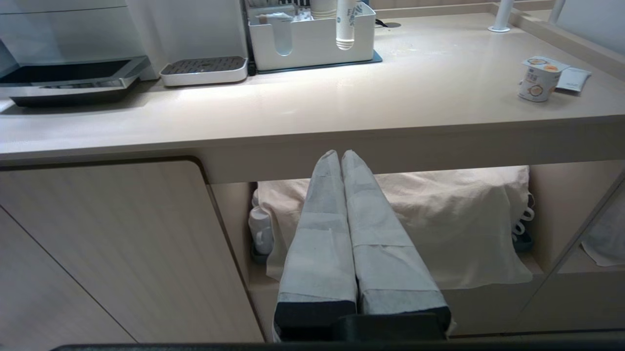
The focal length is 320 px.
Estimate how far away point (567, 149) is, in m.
0.569
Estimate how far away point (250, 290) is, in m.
0.876
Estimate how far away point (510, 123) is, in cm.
53.1
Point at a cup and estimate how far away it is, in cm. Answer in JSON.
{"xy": [538, 80], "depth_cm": 55.0}
